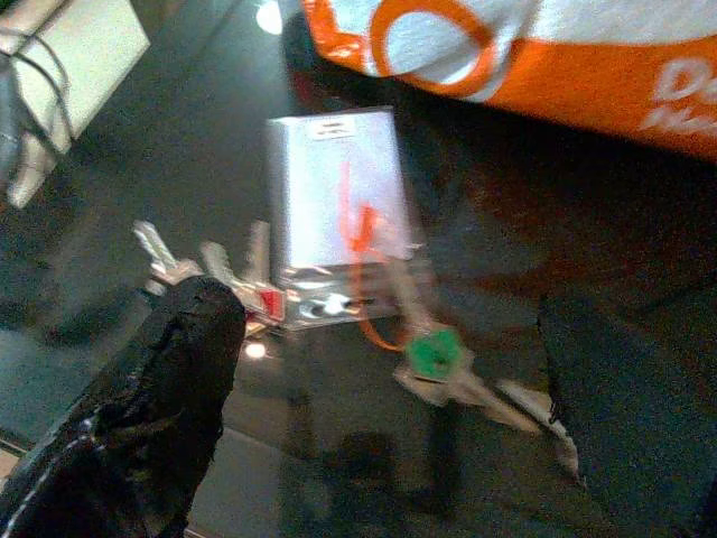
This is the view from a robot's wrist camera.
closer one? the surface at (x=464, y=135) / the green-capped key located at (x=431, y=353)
green-capped key located at (x=431, y=353)
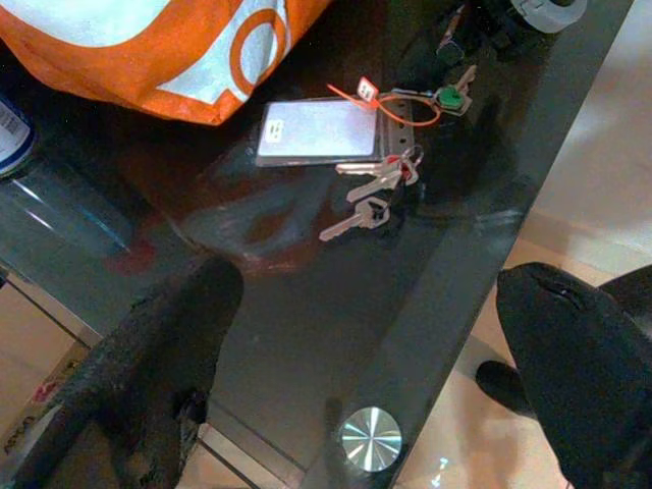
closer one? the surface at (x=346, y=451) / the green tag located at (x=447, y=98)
surface at (x=346, y=451)
